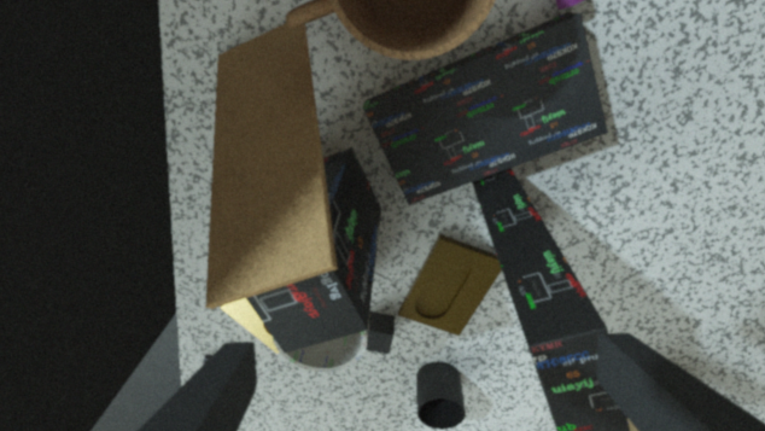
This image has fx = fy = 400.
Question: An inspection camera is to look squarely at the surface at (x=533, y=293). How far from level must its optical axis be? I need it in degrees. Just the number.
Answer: 0

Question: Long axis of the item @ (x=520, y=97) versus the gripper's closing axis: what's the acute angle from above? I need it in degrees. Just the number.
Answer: 23

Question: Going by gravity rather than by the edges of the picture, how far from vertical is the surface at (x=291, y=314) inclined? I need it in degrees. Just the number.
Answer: 90

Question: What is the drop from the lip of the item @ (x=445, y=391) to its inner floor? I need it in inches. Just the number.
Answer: 1.5

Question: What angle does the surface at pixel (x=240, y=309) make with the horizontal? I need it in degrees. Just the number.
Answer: 0

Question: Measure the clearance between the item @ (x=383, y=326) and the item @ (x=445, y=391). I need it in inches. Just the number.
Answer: 2.5

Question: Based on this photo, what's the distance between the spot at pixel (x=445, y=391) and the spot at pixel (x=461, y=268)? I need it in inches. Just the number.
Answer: 5.8

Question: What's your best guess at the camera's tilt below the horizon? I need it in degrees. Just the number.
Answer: 60

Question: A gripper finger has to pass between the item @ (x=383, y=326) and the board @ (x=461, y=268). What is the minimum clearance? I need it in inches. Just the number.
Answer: 0.4

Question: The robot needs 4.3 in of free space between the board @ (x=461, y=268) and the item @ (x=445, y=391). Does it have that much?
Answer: nope

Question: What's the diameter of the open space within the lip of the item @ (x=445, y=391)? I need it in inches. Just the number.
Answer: 2.0

